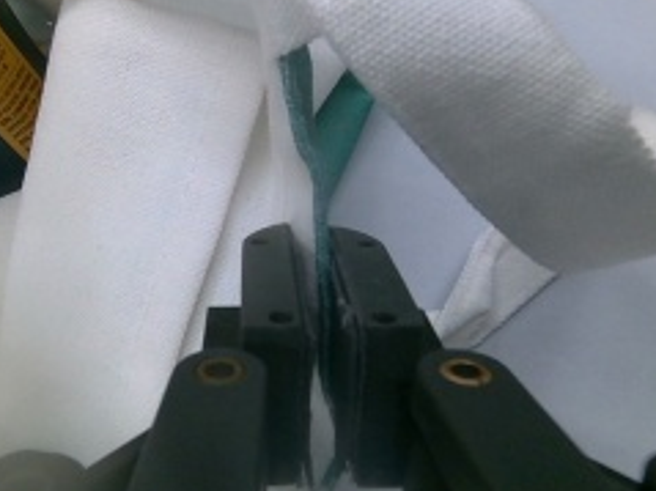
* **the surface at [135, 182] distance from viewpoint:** 14.5 cm
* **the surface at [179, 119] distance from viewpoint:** 14.6 cm
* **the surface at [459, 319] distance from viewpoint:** 18.2 cm
